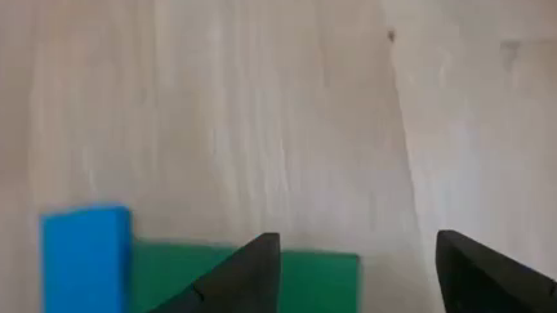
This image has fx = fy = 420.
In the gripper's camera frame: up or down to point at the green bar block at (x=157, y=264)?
down
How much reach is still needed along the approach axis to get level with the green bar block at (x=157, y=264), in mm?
29
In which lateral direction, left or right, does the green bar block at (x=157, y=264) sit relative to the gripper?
left
